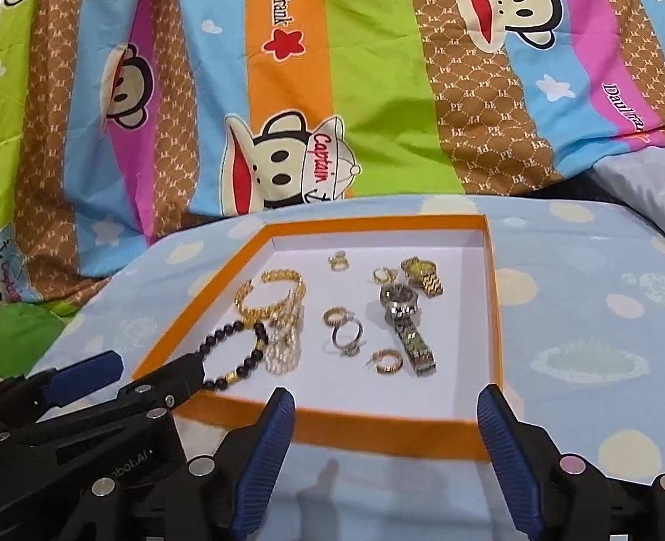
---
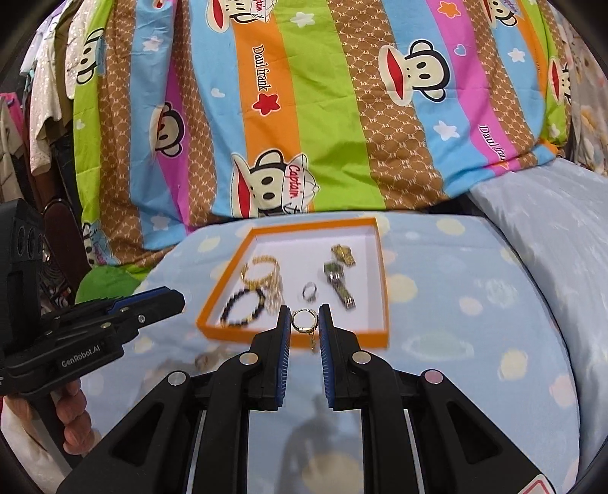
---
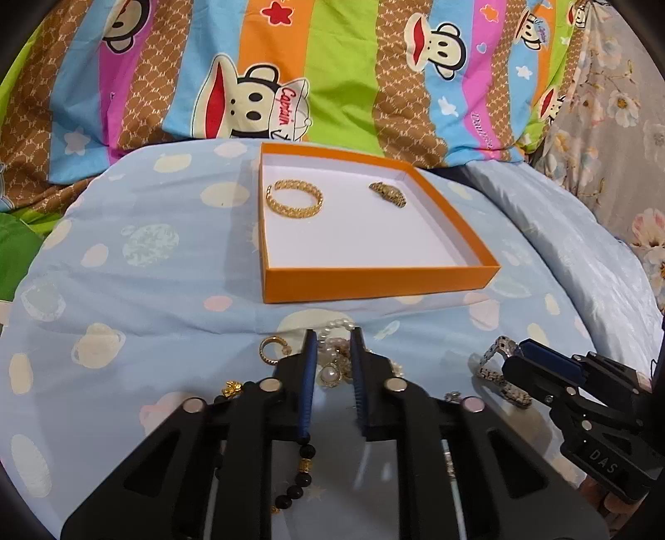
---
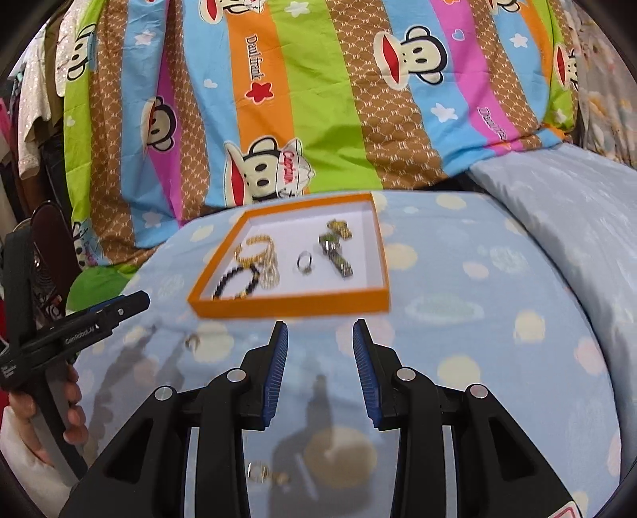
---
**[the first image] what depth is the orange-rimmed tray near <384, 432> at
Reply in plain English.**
The image puts the orange-rimmed tray near <384, 432> at a depth of 5.7 inches.

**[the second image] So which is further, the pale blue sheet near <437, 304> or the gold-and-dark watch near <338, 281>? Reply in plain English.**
Given the pale blue sheet near <437, 304> and the gold-and-dark watch near <338, 281>, the farther one from the lens is the gold-and-dark watch.

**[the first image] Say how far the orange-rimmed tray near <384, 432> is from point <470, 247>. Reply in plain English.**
The 3D distance between the orange-rimmed tray near <384, 432> and point <470, 247> comes to 7.9 inches.

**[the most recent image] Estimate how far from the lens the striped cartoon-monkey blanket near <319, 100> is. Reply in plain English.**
The image puts the striped cartoon-monkey blanket near <319, 100> at a depth of 18.6 inches.

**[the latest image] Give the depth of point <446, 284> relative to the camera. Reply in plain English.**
Seen from the camera, point <446, 284> lies at a depth of 8.9 inches.

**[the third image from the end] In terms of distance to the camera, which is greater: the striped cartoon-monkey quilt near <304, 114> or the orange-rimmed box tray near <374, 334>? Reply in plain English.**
Of the pair the striped cartoon-monkey quilt near <304, 114> and the orange-rimmed box tray near <374, 334>, the one farther out is the striped cartoon-monkey quilt.

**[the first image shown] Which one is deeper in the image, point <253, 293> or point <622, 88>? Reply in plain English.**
Ranking point <622, 88> and point <253, 293> by depth, the farther comes out as point <622, 88>.

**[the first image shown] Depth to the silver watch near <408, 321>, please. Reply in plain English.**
The silver watch near <408, 321> appears at a camera distance of 8.8 inches.

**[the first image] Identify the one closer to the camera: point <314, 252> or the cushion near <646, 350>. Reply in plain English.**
Checking point <314, 252> against the cushion near <646, 350>, the one with less depth is the cushion near <646, 350>.

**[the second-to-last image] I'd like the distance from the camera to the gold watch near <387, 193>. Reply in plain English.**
Relative to the camera, the gold watch near <387, 193> sits at a depth of 11.5 inches.

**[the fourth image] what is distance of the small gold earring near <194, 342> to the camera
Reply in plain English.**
The range from the camera to the small gold earring near <194, 342> is 9.2 inches.

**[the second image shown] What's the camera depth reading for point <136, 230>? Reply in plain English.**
Point <136, 230> sits 21.9 inches from the camera.

